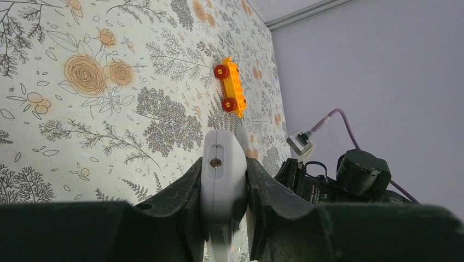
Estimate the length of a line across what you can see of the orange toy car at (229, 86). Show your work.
Actual size: about 11.2 cm
Edges: (223, 59), (237, 115)
Size in pixels = sqrt((237 - 223)^2 + (115 - 59)^2) = 58 px
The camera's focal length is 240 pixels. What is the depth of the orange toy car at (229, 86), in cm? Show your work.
Depth = focal length * actual size / size in pixels = 240 * 11.2 / 58 = 46.3 cm
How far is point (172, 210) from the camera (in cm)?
6.9
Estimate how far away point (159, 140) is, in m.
0.295
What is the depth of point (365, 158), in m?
0.363
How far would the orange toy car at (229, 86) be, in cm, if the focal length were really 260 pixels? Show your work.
Depth = focal length * actual size / size in pixels = 260 * 11.2 / 58 = 50.2 cm
